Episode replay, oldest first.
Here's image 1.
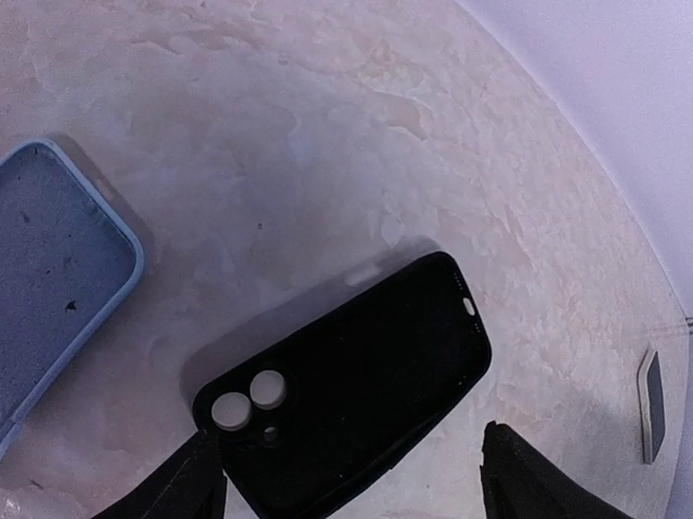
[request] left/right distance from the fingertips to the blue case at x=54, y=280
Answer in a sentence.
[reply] The side-to-side move that centers the gripper on the blue case at x=54, y=280 is 10.9 cm left.
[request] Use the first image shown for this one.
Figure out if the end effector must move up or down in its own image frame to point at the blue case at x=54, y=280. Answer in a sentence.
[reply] In the gripper's camera frame, the direction toward the blue case at x=54, y=280 is up.
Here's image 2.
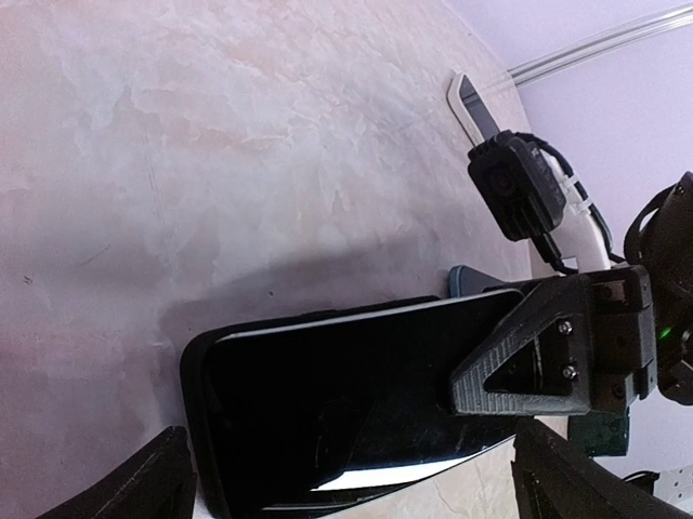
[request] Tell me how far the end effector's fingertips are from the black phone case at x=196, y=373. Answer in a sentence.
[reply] The Euclidean distance from the gripper fingertips to the black phone case at x=196, y=373 is 5.1 cm.
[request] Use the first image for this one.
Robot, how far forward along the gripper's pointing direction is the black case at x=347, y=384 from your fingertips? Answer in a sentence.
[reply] For the fingertips to be even with the black case at x=347, y=384, the arm must advance 6.1 cm.
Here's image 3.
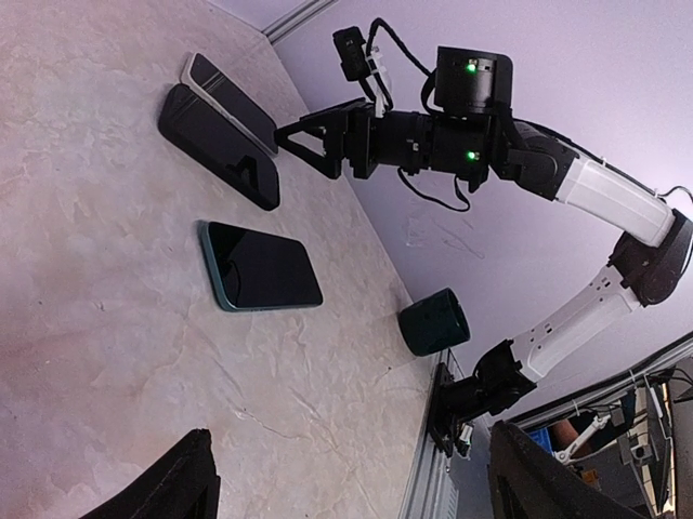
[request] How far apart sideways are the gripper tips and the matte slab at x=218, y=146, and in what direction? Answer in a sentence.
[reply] The lateral move that lines the hand up with the matte slab at x=218, y=146 is 11.8 cm left.
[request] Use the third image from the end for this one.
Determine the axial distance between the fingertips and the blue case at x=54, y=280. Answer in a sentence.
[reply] For the fingertips to be even with the blue case at x=54, y=280, the arm must advance 3.5 cm.
